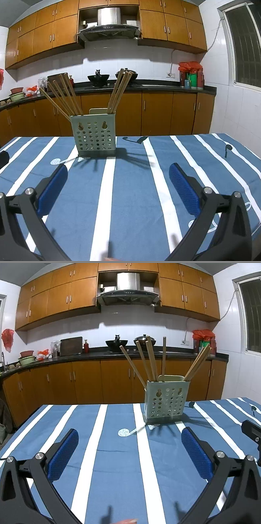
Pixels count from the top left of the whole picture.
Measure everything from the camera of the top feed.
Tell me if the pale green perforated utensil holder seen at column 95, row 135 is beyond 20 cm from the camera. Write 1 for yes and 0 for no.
1

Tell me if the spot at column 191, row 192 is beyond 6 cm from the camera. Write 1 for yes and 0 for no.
1

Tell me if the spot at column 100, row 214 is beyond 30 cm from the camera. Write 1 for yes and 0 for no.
0

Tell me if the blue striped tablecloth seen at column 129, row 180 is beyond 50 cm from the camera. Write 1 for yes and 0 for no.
0

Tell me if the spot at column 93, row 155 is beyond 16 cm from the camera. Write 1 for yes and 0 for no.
1

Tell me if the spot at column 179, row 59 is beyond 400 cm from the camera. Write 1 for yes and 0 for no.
0

